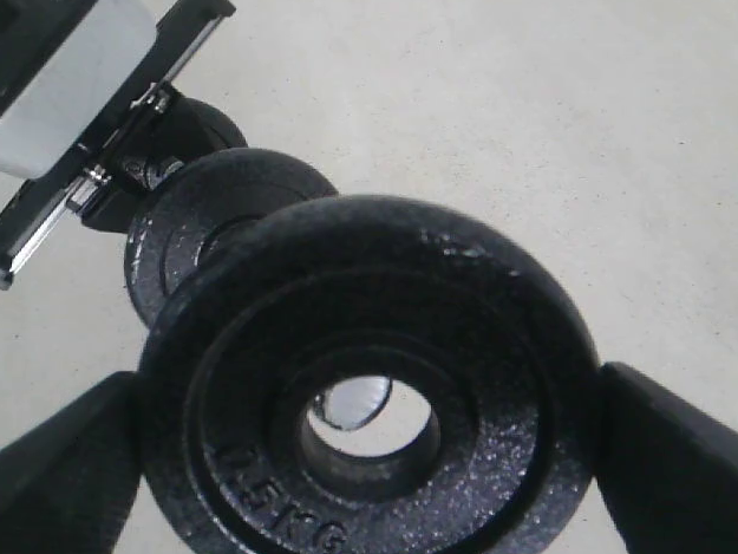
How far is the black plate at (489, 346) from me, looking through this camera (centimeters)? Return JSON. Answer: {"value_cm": 9.6}
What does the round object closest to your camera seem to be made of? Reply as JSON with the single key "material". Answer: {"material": "metal"}
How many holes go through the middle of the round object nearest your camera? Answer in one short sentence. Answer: There is one hole through the middle.
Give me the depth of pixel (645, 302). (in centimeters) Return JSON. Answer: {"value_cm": 33.7}
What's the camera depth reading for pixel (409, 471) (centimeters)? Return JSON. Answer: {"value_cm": 7.9}
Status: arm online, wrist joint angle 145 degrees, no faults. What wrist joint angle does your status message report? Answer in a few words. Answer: 145 degrees
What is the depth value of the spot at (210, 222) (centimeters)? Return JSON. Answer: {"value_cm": 18.3}
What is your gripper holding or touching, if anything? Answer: A black weight plate
